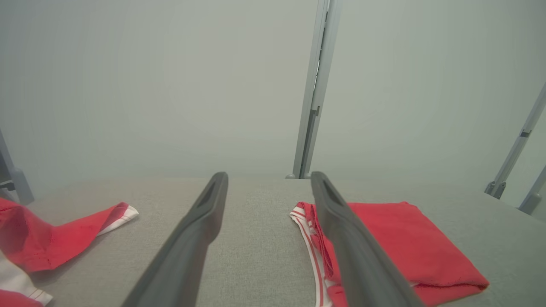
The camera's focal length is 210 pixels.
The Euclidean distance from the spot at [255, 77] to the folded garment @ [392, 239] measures 567 millimetres.
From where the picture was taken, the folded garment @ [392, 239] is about 268 millimetres away.
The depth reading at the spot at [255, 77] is 648 millimetres.
